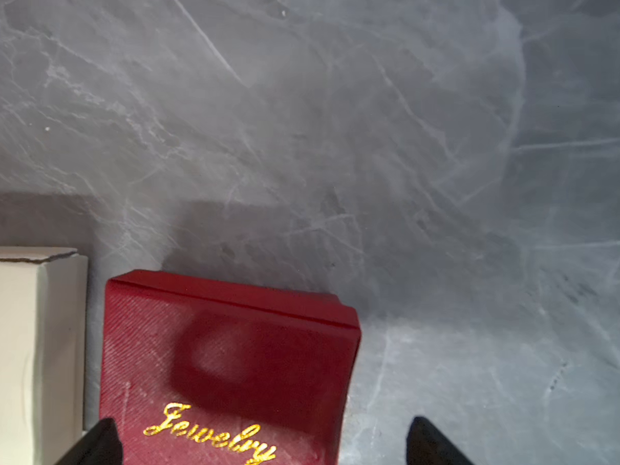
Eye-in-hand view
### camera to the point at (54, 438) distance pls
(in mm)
123 mm

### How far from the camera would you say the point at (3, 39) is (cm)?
13.9 cm

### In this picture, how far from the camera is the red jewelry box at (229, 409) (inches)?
4.3 in

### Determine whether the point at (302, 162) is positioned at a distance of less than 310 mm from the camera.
Yes

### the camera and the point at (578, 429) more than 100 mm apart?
Yes

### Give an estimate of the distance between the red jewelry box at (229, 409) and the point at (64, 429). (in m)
0.082 m

